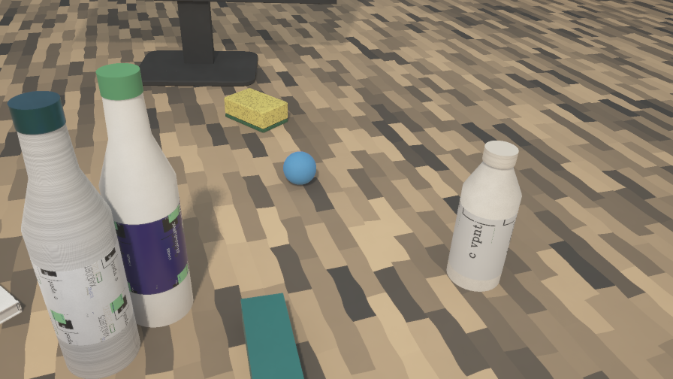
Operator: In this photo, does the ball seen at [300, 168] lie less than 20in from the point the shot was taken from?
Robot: No.
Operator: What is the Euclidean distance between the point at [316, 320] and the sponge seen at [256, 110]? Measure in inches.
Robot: 16.0in.
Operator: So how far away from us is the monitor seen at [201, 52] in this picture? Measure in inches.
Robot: 40.5in.
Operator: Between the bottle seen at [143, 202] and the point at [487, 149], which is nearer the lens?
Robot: The bottle seen at [143, 202].
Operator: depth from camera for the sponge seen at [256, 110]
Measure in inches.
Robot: 32.1in.
